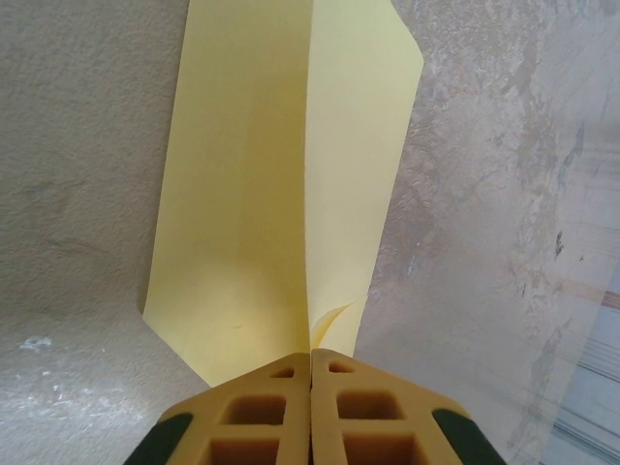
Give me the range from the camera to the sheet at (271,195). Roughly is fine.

about 112 mm

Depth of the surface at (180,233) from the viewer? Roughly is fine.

about 101 mm

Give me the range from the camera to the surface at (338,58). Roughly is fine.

about 116 mm

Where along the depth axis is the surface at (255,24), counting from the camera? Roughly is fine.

about 96 mm

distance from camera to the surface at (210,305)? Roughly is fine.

about 107 mm

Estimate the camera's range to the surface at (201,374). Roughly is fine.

about 119 mm

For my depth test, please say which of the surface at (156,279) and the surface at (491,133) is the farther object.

the surface at (491,133)

